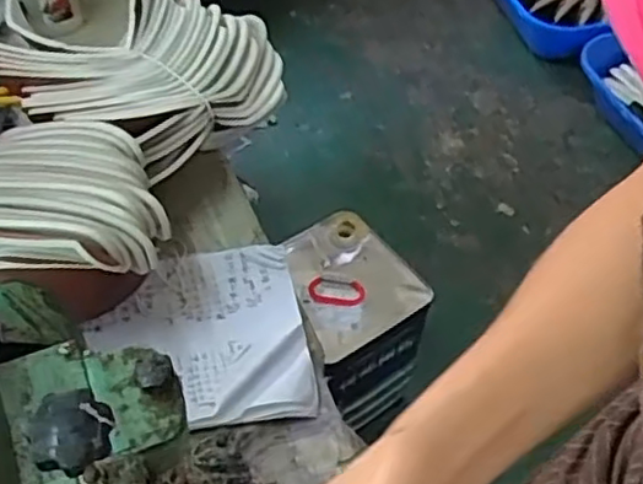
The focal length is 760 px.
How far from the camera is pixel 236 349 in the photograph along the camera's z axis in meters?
0.72

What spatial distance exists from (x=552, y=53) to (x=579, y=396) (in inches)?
76.66

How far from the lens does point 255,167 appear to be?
1.91 metres

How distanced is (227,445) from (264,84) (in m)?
0.42

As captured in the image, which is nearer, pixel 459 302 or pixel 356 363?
pixel 356 363

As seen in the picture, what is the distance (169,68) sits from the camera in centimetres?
84.7

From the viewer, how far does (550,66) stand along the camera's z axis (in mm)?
2269

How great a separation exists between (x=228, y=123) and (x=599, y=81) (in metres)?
1.37

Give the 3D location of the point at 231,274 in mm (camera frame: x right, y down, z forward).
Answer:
(-95, 34, 789)

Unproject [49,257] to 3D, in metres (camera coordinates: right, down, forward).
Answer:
(-0.224, 0.013, 0.615)

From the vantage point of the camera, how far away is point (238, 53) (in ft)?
2.83

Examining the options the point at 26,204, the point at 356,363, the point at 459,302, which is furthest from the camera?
the point at 459,302

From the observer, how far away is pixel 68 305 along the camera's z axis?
2.420ft

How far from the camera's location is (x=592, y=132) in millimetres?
1997

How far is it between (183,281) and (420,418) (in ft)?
1.63

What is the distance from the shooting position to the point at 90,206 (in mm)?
639

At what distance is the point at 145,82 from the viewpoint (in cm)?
82.4

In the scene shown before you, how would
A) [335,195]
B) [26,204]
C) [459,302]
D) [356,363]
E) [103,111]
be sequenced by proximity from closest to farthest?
[26,204] < [103,111] < [356,363] < [459,302] < [335,195]

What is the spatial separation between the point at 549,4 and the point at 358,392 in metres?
1.35

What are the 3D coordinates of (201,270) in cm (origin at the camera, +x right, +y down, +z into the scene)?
(-12.6, 3.0, 79.0)

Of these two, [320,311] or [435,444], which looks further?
[320,311]

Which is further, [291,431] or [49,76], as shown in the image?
[49,76]

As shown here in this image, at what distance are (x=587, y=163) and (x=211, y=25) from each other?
133.0 cm
